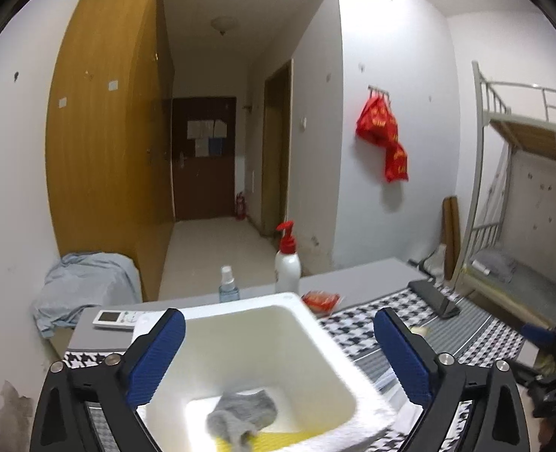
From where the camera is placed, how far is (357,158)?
56.00 inches

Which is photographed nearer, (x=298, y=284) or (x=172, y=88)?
(x=298, y=284)

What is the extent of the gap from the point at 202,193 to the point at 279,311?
3.740 m

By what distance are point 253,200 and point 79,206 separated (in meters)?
2.522

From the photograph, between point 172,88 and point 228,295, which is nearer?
point 228,295

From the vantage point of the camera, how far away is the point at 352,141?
1.377m

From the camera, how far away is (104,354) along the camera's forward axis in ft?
0.939

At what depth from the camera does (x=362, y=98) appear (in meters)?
1.311

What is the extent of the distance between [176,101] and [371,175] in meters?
3.228

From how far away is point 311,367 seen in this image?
0.180 meters

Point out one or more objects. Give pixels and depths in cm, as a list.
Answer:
- white foam box [326,361]: 15.8 cm
- remote [116,319]: 36.5 cm
- grey sock [243,418]: 20.2 cm

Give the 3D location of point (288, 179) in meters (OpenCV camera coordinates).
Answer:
(0.099, -0.443, 2.173)

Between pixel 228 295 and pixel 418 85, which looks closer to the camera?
pixel 228 295

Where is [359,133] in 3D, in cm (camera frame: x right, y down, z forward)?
(51.3, -59.1, 133.3)

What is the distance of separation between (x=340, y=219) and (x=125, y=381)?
1535 mm

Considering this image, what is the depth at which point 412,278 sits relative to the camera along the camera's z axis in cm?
59.2

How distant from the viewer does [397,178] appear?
4.864 feet

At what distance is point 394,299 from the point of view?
50.0cm
